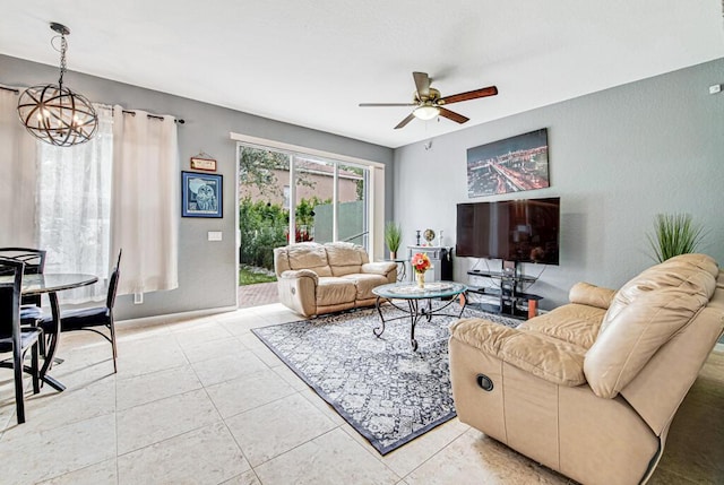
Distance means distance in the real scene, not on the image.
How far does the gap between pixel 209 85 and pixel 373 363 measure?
3.44 metres

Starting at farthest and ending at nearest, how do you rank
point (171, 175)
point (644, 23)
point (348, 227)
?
1. point (348, 227)
2. point (171, 175)
3. point (644, 23)

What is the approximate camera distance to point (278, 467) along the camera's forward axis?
4.80 ft

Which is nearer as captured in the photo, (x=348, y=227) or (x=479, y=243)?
(x=479, y=243)

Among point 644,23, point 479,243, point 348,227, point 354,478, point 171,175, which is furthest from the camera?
point 348,227

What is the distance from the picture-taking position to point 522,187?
164 inches

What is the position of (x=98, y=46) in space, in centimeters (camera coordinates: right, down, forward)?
(-233, -173, 277)

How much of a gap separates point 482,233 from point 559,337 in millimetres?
2355

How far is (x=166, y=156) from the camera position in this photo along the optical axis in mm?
3648

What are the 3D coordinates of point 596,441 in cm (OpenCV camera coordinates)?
(91, 77, 121)

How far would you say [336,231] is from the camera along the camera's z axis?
215 inches

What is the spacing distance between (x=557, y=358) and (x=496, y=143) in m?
3.79

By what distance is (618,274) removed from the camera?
11.3 feet

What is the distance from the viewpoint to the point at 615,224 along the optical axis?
3455 mm

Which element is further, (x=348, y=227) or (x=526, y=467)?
(x=348, y=227)

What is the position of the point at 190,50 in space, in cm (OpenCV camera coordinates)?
(-154, -173, 281)

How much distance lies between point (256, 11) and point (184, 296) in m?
3.20

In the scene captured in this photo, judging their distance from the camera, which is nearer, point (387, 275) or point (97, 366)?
point (97, 366)

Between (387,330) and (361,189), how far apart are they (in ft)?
10.6

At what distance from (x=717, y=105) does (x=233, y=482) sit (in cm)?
468

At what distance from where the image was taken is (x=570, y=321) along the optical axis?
2268 millimetres

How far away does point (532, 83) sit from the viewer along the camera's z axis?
3373mm

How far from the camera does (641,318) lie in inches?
43.1
